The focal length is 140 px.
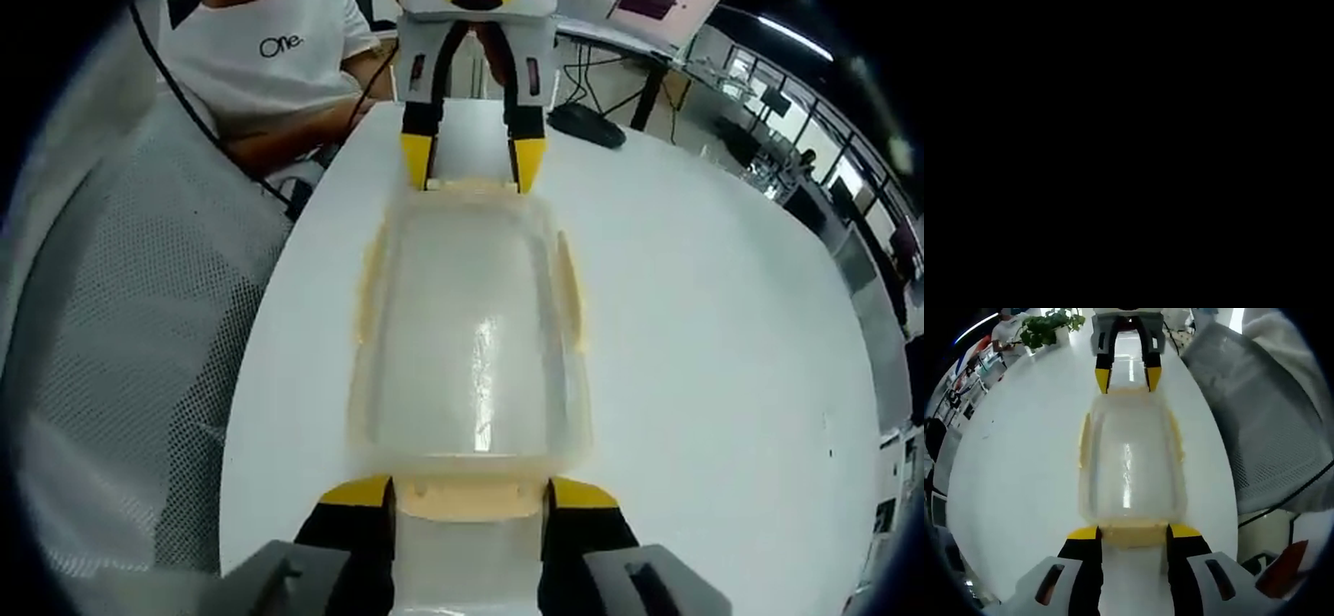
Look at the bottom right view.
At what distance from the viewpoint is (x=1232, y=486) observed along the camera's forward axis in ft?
0.508

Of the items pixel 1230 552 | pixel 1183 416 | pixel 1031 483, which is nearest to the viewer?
pixel 1230 552

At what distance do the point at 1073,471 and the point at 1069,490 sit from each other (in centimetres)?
2.7

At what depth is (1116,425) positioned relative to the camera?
19.6 centimetres

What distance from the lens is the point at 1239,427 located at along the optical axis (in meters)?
0.177

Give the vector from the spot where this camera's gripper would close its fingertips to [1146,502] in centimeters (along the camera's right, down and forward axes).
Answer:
(1.9, -0.4, 2.9)

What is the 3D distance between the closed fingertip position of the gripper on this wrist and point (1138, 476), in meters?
0.053

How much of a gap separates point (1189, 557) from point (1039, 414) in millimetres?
315

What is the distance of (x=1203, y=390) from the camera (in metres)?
0.254

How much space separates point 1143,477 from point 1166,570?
120 mm

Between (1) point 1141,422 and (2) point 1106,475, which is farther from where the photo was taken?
(1) point 1141,422

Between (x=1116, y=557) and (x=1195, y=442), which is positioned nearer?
(x=1116, y=557)

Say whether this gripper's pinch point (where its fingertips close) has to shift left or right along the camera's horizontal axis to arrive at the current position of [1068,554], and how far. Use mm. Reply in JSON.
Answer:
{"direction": "left", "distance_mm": 35}

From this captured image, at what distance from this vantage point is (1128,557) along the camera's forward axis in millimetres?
128

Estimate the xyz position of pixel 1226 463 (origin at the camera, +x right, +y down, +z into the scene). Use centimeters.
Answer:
(13.9, 0.2, 16.9)

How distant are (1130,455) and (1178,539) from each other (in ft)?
0.395

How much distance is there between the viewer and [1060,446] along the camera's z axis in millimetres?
187

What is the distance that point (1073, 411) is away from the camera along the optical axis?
215 mm

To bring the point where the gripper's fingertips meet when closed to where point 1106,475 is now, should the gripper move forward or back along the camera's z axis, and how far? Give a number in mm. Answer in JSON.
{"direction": "forward", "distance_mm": 42}

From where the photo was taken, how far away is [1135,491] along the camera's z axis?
6.23 inches

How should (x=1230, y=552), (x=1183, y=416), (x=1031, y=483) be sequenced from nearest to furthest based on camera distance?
1. (x=1230, y=552)
2. (x=1031, y=483)
3. (x=1183, y=416)

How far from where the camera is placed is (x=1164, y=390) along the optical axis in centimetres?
22.9

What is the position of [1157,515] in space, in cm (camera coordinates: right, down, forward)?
(2.9, 6.1, 14.7)

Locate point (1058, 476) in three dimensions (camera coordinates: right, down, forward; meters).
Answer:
(-0.102, 0.020, 0.168)

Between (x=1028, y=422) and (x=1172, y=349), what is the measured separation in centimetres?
47.5

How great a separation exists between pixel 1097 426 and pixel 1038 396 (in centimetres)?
21.8
